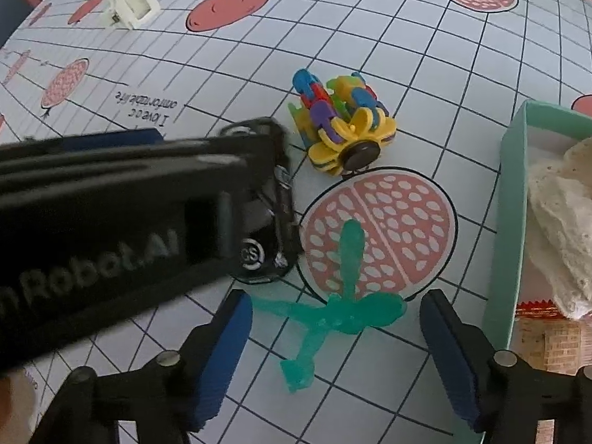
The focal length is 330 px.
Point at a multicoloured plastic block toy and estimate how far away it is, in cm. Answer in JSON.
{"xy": [339, 125], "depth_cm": 11.5}
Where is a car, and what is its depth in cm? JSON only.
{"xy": [264, 249], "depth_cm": 11.5}
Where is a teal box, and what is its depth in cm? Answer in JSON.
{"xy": [506, 218], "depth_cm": 11.9}
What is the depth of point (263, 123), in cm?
14.5
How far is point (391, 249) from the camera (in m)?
0.13
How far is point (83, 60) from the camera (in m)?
0.23
